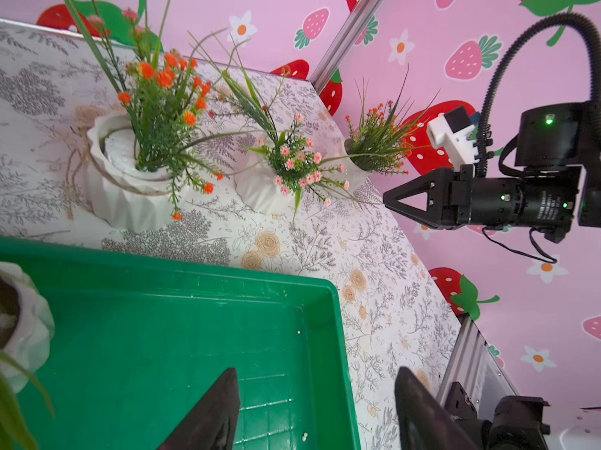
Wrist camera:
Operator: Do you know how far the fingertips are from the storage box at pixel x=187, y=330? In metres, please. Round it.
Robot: 0.22
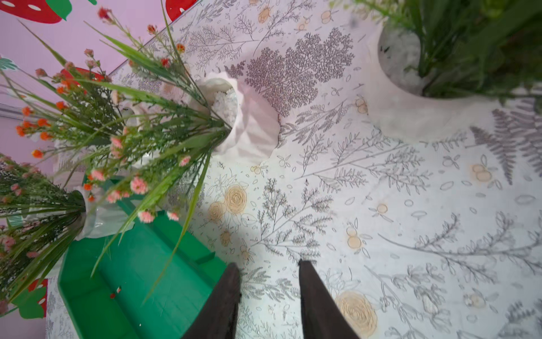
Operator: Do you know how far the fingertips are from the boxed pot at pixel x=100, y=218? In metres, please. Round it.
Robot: 0.36
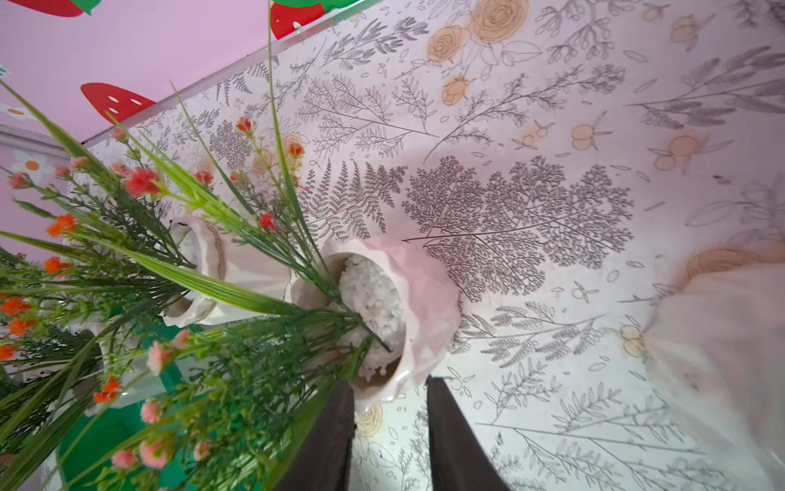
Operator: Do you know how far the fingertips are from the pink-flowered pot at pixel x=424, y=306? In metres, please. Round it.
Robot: 0.05
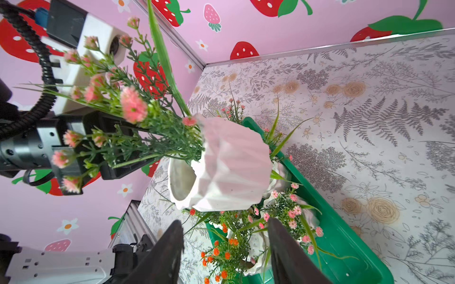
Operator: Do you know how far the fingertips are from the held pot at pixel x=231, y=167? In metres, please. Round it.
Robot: 0.05
